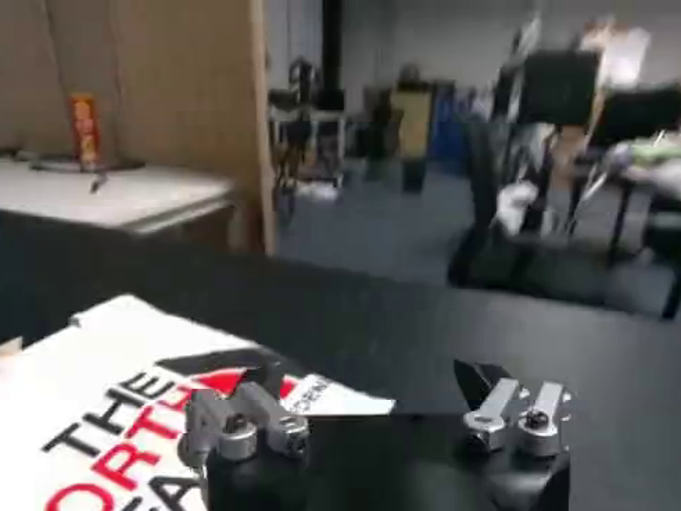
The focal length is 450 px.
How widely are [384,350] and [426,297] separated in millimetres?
104

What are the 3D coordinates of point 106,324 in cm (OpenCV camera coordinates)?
(-21.9, 6.4, 42.4)

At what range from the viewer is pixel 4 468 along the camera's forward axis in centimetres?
26.5

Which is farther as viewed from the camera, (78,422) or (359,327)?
(359,327)

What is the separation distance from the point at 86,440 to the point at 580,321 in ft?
1.354

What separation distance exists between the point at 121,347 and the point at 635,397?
16.10 inches

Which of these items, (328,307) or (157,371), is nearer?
(157,371)

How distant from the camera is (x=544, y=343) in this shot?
38.9 centimetres

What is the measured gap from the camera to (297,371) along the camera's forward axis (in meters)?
0.364

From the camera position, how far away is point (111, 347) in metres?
0.386

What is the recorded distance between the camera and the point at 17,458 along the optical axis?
0.272 metres

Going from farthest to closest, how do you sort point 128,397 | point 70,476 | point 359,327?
1. point 359,327
2. point 128,397
3. point 70,476

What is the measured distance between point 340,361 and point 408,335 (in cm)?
7.1

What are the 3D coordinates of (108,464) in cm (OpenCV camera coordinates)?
(-13.9, 12.5, 27.0)

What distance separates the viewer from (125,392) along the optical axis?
0.331 meters

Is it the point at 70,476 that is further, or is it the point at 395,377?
the point at 395,377

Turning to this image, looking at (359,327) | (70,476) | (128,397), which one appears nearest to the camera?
(70,476)

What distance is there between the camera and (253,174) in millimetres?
1347

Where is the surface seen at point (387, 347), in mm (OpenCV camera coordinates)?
(41, 80, 392)

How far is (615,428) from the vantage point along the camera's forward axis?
29.4cm

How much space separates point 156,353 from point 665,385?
1.322ft

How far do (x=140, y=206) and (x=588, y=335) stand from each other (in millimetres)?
791

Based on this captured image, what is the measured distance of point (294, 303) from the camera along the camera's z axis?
47.3 cm
